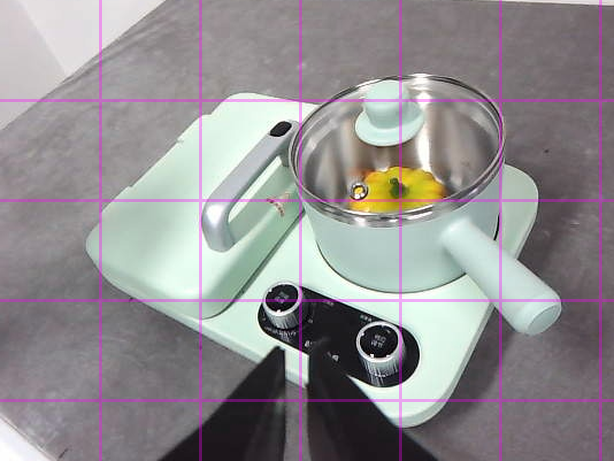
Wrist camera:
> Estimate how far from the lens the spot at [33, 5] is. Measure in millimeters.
1366mm
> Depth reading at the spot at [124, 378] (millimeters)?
477mm
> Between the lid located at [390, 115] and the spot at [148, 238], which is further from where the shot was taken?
The spot at [148, 238]
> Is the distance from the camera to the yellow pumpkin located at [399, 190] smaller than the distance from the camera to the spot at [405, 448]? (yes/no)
No
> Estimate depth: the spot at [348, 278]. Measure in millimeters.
424mm
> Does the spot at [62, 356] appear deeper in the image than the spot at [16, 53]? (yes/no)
No
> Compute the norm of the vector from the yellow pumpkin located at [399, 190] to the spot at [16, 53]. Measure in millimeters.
1380mm
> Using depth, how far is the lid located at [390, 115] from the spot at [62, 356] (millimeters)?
394mm
